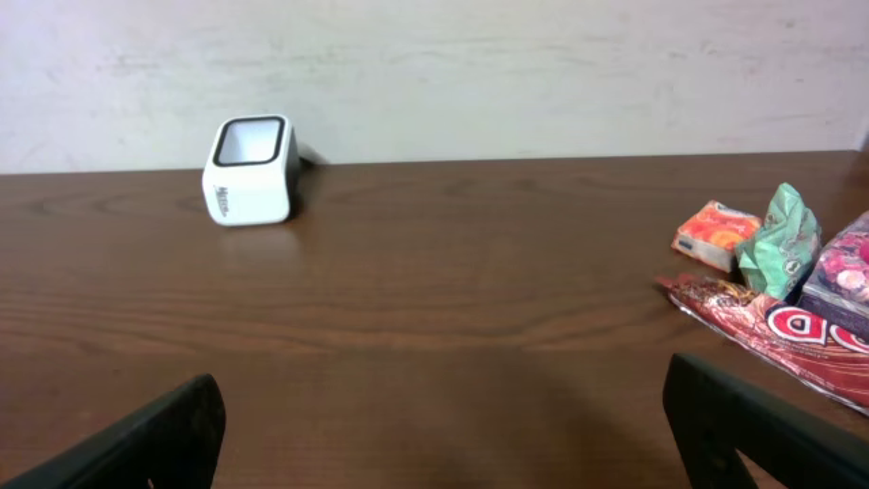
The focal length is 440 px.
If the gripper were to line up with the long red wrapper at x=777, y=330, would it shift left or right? Right.
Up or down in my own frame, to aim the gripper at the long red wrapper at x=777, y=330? Down.
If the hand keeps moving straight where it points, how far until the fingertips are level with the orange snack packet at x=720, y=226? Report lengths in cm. ~29.2 centimetres.
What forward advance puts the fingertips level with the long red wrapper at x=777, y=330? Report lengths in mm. ~177 millimetres.
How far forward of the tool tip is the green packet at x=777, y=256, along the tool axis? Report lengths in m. ~0.226 metres.
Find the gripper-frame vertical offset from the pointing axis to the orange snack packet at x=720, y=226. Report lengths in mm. 78 millimetres down.
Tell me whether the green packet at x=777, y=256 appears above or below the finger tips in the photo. Above.
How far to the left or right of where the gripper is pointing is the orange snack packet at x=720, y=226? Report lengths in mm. 257 millimetres to the right.
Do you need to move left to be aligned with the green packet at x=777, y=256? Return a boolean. False
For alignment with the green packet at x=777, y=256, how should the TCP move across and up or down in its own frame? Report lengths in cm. 26.1 centimetres to the right and 7.5 centimetres down.
